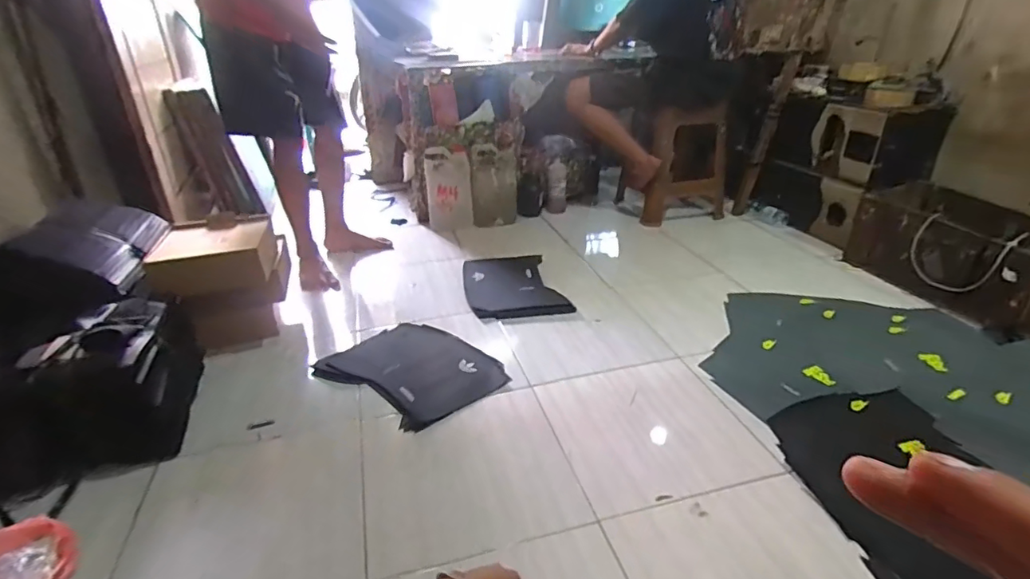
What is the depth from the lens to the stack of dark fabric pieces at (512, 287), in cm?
172.2
